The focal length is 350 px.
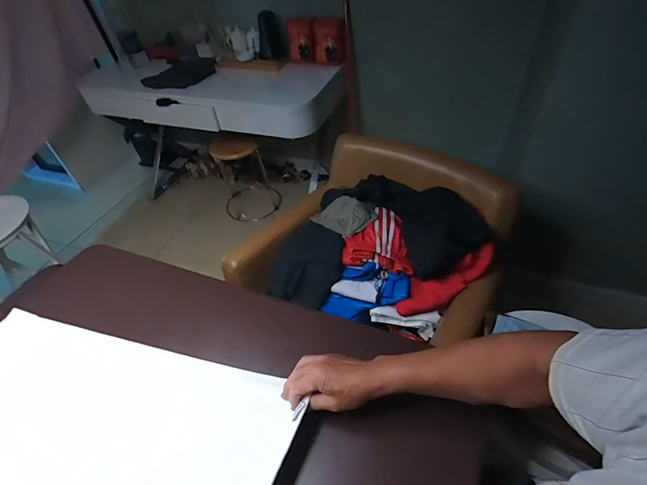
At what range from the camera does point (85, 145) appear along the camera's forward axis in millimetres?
2292

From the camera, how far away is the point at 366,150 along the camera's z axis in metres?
1.064

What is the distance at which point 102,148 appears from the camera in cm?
233.8

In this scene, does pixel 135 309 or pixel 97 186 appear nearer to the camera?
pixel 135 309

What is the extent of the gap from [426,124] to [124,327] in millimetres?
1379

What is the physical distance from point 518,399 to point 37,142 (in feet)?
9.113

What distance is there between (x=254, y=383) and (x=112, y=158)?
2382mm

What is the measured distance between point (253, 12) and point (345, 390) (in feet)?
6.215

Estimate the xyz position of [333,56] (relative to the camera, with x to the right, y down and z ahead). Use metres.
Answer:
(0.048, -0.881, 1.661)

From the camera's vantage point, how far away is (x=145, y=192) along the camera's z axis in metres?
2.291

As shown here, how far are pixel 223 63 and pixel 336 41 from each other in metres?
0.594

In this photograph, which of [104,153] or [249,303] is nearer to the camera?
[249,303]

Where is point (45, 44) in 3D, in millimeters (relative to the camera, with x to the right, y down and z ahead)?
(-1486, -1059, 1876)

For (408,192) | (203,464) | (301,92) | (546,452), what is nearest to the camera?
(203,464)

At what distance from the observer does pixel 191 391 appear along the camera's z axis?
612 mm

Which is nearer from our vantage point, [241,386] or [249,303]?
[241,386]

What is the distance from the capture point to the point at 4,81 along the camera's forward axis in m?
1.782

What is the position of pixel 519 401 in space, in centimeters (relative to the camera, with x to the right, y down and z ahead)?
(24.4, 19.8, 43.5)

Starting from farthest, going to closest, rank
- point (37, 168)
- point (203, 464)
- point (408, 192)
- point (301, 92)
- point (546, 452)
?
point (37, 168) → point (301, 92) → point (408, 192) → point (546, 452) → point (203, 464)

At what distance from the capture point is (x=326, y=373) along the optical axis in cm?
50.4

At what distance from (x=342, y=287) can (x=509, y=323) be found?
39.4 cm

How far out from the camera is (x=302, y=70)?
63.30 inches

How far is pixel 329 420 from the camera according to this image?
1.815 feet
